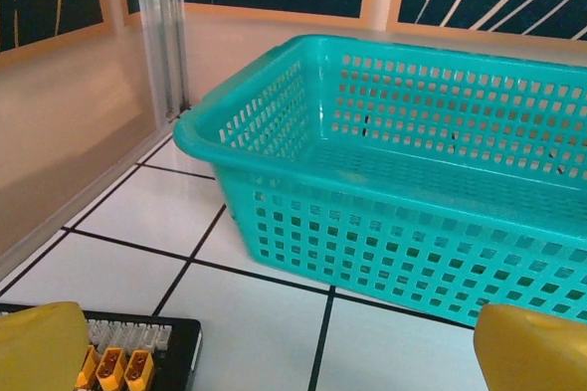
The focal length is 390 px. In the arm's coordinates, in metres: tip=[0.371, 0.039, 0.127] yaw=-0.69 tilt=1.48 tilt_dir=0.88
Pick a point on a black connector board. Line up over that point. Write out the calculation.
Black connector board: at (131, 362)
Spot straight below the gripper: below the picture
Gap right in the picture ~ -0.064 m
Gap up in the picture ~ 0.049 m
Picture right, in the arm's axes = (cos(yaw), sin(yaw)) = (cos(-0.69), sin(-0.69)) = (0.771, -0.637)
Picture up, in the arm's axes = (-sin(yaw), cos(yaw)) = (0.637, 0.771)
Move = gap right * picture right + gap up * picture up = -0.064 * (0.771, -0.637) + 0.049 * (0.637, 0.771) = (-0.018, 0.079) m
New position = tip + move = (0.371, 0.039) + (-0.018, 0.079) = (0.353, 0.118) m
Distance to move = sqrt((-0.018)**2 + 0.079**2) = 0.081 m
Lined up to begin with (within 0.02 m)? 0.081 >= 0.02, so no
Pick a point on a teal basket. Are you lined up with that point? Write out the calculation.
Teal basket: at (435, 178)
Spot straight below the gripper: below the picture
Gap right in the picture ~ 0.154 m
Gap up in the picture ~ 0.254 m
Picture right, in the arm's axes = (cos(yaw), sin(yaw)) = (cos(-0.69), sin(-0.69)) = (0.771, -0.637)
Picture up, in the arm's axes = (-sin(yaw), cos(yaw)) = (0.637, 0.771)
Move = gap right * picture right + gap up * picture up = 0.154 * (0.771, -0.637) + 0.254 * (0.637, 0.771) = (0.281, 0.098) m
New position = tip + move = (0.371, 0.039) + (0.281, 0.098) = (0.652, 0.137) m
Distance to move = sqrt(0.281**2 + 0.098**2) = 0.298 m
Lined up (within 0.02 m)? 0.298 >= 0.02, so no
